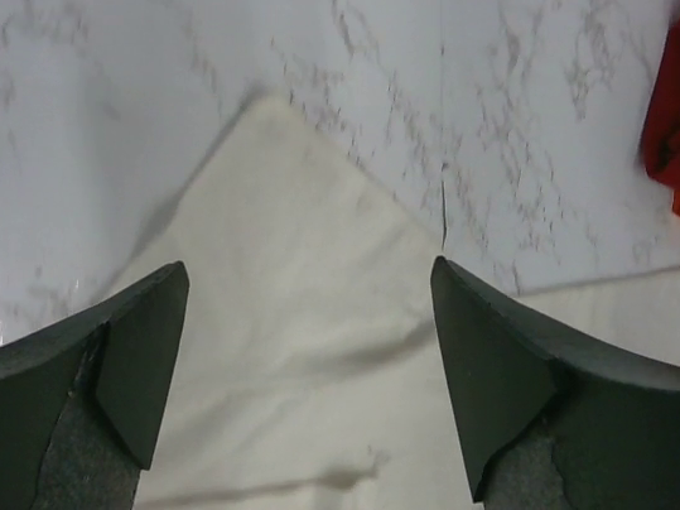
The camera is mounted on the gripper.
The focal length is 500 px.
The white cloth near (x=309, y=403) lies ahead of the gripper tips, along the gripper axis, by 0.028 meters.
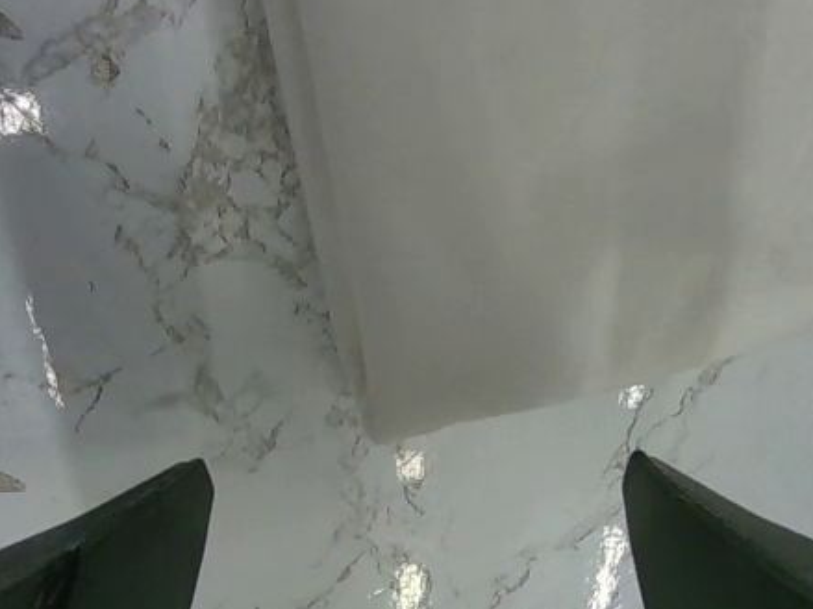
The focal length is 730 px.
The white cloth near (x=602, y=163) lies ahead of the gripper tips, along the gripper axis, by 0.057 meters.
